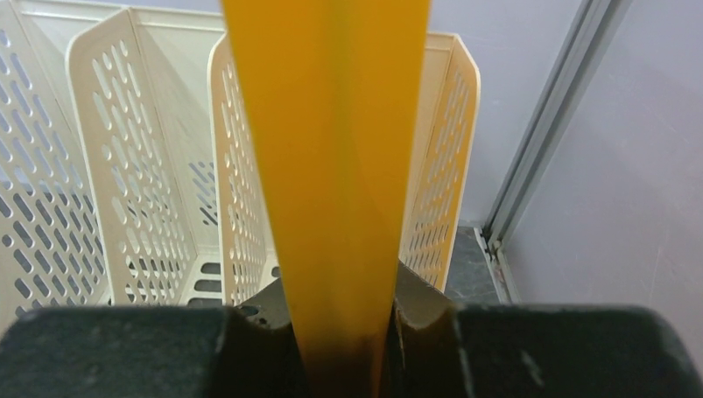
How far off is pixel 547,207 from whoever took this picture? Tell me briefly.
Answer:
Looking through the camera, pixel 547,207 is about 441 mm away.
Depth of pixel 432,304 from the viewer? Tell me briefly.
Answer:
Along the camera's viewing axis, pixel 432,304 is 78 mm out.
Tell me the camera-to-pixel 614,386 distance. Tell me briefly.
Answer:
In camera coordinates, pixel 614,386 has a depth of 30 mm.
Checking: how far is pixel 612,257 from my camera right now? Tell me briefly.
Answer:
In camera coordinates, pixel 612,257 has a depth of 328 mm.
